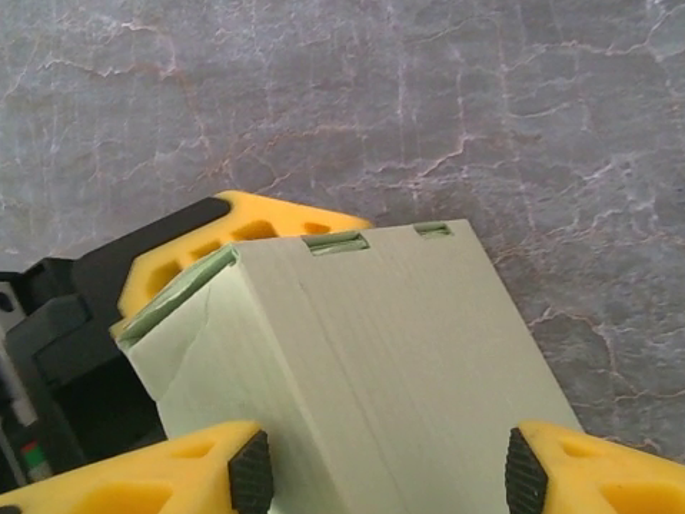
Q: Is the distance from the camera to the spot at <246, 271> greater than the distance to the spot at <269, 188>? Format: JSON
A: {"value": false}
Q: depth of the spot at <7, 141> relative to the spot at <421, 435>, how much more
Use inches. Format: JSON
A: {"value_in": 8.7}
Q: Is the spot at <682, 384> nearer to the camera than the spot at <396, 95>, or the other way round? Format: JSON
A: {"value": "spot at <682, 384>"}
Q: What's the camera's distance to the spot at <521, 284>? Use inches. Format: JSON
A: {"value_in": 6.6}
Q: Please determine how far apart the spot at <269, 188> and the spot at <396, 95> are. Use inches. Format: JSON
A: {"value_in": 2.5}
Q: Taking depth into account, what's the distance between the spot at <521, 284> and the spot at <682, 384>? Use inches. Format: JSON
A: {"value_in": 2.0}
